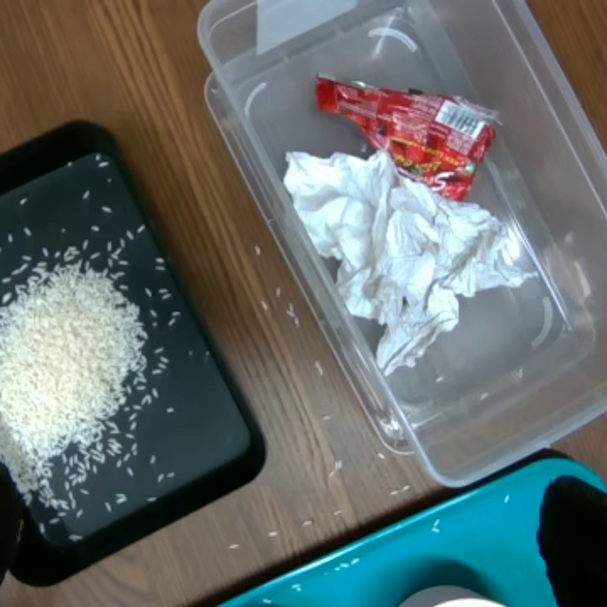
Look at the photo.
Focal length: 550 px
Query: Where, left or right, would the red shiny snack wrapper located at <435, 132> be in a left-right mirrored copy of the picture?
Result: Left.
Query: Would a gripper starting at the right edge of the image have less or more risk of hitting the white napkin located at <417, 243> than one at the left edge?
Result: More.
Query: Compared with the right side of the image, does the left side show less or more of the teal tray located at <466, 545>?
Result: Less.
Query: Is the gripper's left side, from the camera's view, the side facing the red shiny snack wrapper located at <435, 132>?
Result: No.
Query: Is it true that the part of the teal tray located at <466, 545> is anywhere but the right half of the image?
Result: No.
